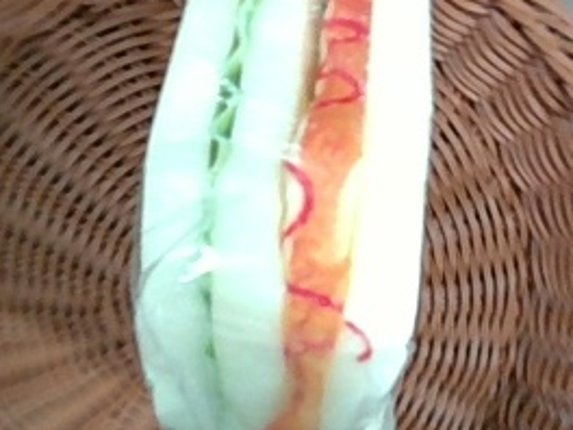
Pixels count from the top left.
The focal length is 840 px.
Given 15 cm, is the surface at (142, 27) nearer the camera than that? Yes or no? No
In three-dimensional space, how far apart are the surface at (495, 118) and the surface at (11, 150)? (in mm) It's about 167 mm.
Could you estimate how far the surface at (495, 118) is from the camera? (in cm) Maybe 28.5 cm.
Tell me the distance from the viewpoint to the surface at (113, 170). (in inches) 12.0 in, roughly.
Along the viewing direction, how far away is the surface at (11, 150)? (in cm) That's 30.1 cm.
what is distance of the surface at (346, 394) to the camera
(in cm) I'd estimate 12.5 cm.
